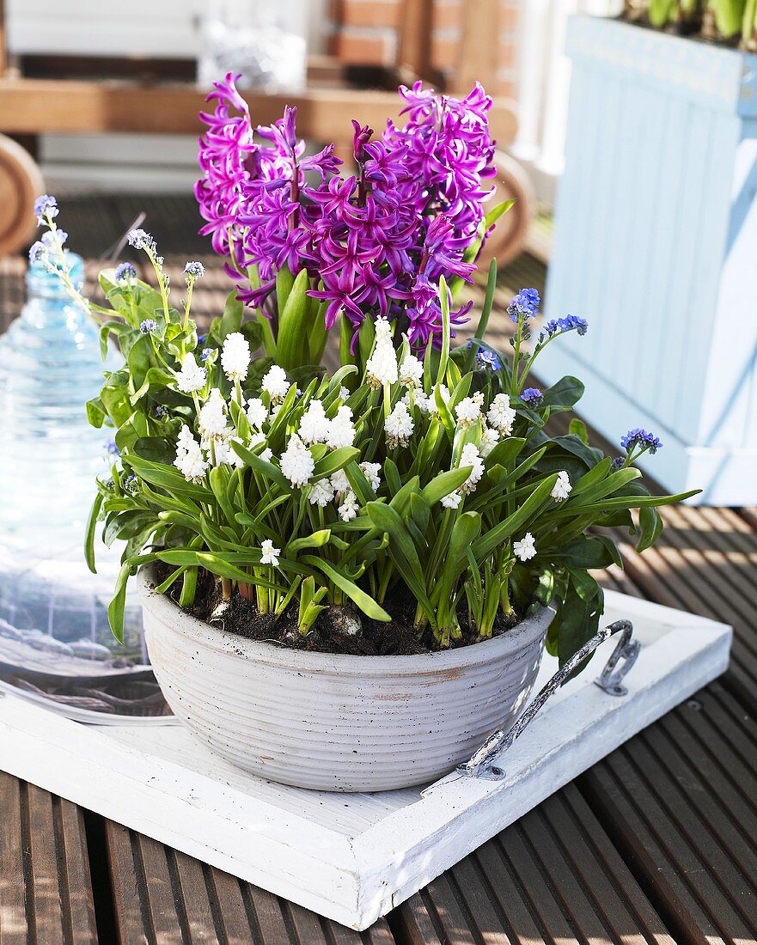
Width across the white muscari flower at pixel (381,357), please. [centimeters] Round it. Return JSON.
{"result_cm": 2}

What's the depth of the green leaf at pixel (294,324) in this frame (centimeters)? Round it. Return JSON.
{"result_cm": 148}

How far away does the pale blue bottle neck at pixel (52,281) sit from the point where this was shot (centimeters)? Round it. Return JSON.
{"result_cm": 177}

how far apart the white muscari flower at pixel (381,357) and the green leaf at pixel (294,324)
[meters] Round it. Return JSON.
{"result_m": 0.15}

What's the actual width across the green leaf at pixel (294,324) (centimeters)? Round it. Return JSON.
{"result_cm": 2}

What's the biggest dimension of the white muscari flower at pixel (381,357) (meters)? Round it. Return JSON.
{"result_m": 0.05}

